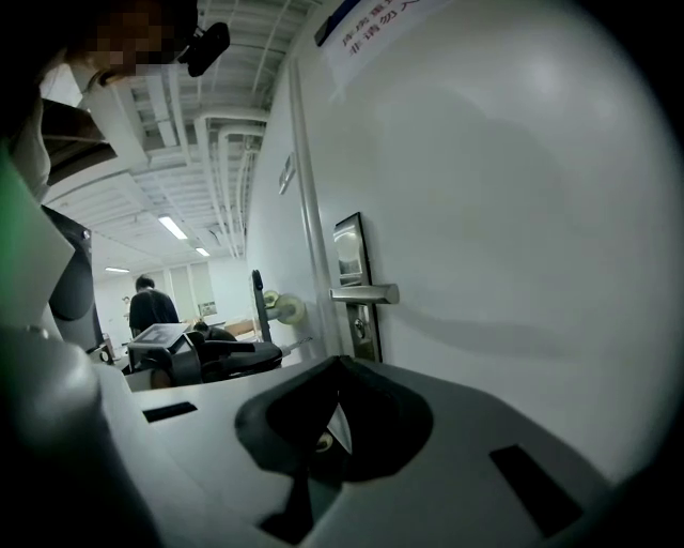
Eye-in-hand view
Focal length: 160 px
<question>Which of the spot at (478, 176) and the spot at (239, 139) is at the greater distance from the camera?</question>
<answer>spot at (239, 139)</answer>
<question>In terms of distance to the camera, which is greater: the spot at (254, 217) or the spot at (476, 240)?</question>
<answer>spot at (254, 217)</answer>
<question>Report the depth value at the spot at (210, 293). In m, please. Leave out the unit.</question>
<answer>4.216</answer>
<question>Distance between the spot at (210, 293) and the spot at (476, 240) please
In m, please. Leave out the unit.</question>
<answer>5.910</answer>
<question>What's the distance to the spot at (203, 228) from the camera position (m)? Leave out the unit.</question>
<answer>2.493</answer>
<question>Estimate depth: the spot at (487, 261). In m, please. Leave out the unit.</question>
<answer>0.123</answer>
